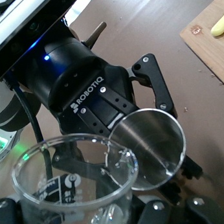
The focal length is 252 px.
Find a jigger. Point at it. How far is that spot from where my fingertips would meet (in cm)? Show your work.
Where the fingertips would meet: pixel (88, 181), depth ≈ 16.4 cm
Jigger: pixel (150, 149), depth ≈ 17.3 cm
Ahead = object depth − fingertip depth = 17.3 − 16.4 = 0.9 cm
Right of the fingertips ≈ 4.2 cm
Down from the fingertips ≈ -1.9 cm
Straight-line distance = √(ahead² + right² + down²) = √(0.9² + 4.2² + (-1.9)²) = 4.7 cm
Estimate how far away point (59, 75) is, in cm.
20.7
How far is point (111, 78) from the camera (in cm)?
21.9
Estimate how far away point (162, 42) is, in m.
0.47
